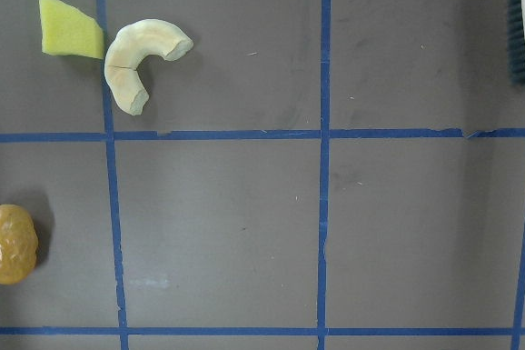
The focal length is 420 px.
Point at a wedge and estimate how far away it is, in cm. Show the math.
Position in the image: (70, 29)
Edges: (41, 24), (102, 29)
Size in pixels = √((102 − 41)² + (29 − 24)²) = 61 px
True size ≈ 6.2 cm
Distance = focal length × true size / size in pixels = 420 × 6.2 / 61 = 42.7 cm
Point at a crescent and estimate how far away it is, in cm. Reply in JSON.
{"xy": [139, 55], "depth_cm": 44.7}
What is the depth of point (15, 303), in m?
0.522
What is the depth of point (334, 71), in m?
0.463
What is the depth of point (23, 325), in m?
0.527
